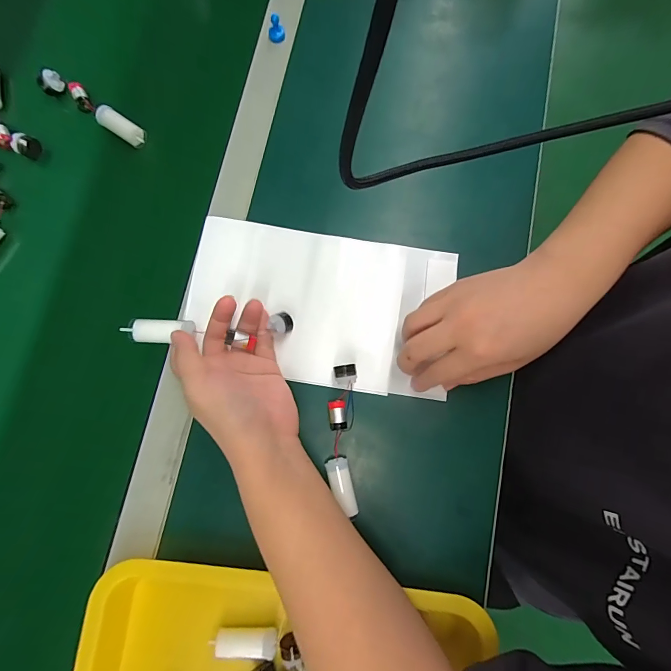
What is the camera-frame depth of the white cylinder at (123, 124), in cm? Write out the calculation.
Opposite edges: (95, 109), (145, 142)
True size across the line of sight ~ 6.4 cm
Apparent size = sqrt((145 - 95)**2 + (142 - 109)**2) = 60 px
Focal length ~ 370 px
Distance = focal length * true size / apparent size = 370 * 6.4 / 60 = 39.5 cm
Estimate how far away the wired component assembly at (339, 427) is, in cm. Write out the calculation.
Opposite edges: (345, 364), (347, 516)
True size across the line of sight ~ 14.0 cm
Apparent size = sqrt((347 - 345)**2 + (516 - 364)**2) = 152 px
Distance = focal length * true size / apparent size = 370 * 14.0 / 152 = 34.1 cm
